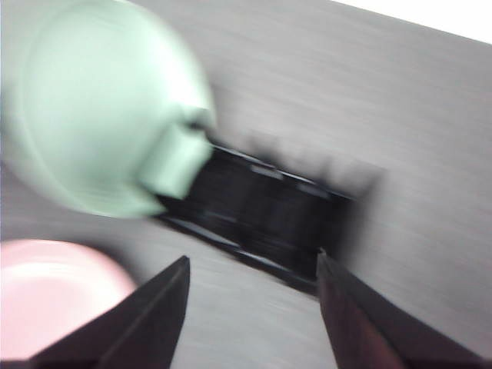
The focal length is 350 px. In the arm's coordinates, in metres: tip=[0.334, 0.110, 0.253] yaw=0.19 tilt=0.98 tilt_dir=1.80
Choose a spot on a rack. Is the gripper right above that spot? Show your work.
Rack: pixel (270, 208)
Spot straight below the gripper: (263, 362)
Error right in the picture ≈ 0.009 m
Error up in the picture ≈ 0.141 m
Picture right, in the arm's axes = (cos(yaw), sin(yaw)) = (cos(0.19), sin(0.19)) = (0.982, 0.189)
Picture up, in the arm's axes = (-sin(yaw), cos(yaw)) = (-0.189, 0.982)
Move = error right × picture right + error up × picture up = 0.009 × (0.982, 0.189) + 0.141 × (-0.189, 0.982) = (-0.018, 0.140) m
New position = tip + move = (0.334, 0.110) + (-0.018, 0.140) = (0.316, 0.250) m
Distance to move = √((-0.018)² + 0.140²) = 0.141 m
Lined up (within 0.02 m)? 0.141 ≥ 0.02, so no
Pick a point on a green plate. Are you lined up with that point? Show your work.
Green plate: pixel (91, 108)
Spot straight below the gripper: (263, 362)
Error right in the picture ≈ -0.160 m
Error up in the picture ≈ 0.201 m
Picture right, in the arm's axes = (cos(yaw), sin(yaw)) = (cos(0.19), sin(0.19)) = (0.982, 0.189)
Picture up, in the arm's axes = (-sin(yaw), cos(yaw)) = (-0.189, 0.982)
Move = error right × picture right + error up × picture up = -0.160 × (0.982, 0.189) + 0.201 × (-0.189, 0.982) = (-0.195, 0.167) m
New position = tip + move = (0.334, 0.110) + (-0.195, 0.167) = (0.139, 0.277) m
Distance to move = √((-0.195)² + 0.167²) = 0.257 m
Lined up (within 0.02 m)? 0.257 ≥ 0.02, so no
